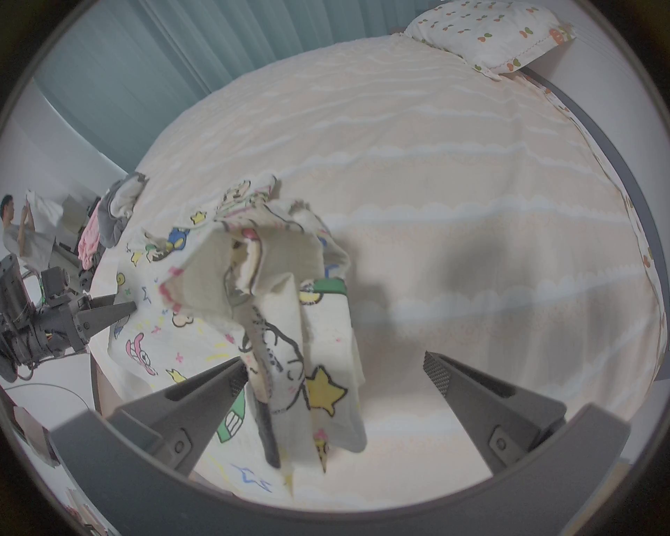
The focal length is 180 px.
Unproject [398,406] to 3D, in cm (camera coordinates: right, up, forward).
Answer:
(4.0, -8.6, 9.3)

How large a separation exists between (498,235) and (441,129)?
134mm

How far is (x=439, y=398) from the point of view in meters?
0.088

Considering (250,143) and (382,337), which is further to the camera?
(250,143)

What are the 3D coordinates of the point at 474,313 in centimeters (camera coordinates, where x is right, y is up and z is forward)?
(9.2, -2.9, 9.9)

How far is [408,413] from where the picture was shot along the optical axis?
0.296 ft

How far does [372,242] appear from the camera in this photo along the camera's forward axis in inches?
5.23

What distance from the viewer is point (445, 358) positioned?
0.241ft

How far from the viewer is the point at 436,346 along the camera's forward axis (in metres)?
0.100

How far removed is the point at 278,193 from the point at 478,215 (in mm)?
183

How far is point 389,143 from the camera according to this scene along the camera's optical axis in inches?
6.29

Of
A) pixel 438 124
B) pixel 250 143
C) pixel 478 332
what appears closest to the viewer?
pixel 478 332

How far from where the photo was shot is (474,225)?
11.6 centimetres

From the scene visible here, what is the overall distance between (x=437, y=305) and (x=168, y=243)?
269mm

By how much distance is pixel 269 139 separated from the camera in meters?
0.220

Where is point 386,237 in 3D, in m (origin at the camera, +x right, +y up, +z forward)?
(0.039, 0.023, 0.131)

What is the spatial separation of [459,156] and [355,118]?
13.5 centimetres

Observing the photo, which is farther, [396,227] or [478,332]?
[396,227]

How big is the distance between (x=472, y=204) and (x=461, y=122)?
129mm

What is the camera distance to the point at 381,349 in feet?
0.354

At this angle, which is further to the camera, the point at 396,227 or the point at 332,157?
the point at 332,157

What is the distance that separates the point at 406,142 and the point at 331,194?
3.90 inches

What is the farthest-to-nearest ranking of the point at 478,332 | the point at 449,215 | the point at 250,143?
1. the point at 250,143
2. the point at 449,215
3. the point at 478,332
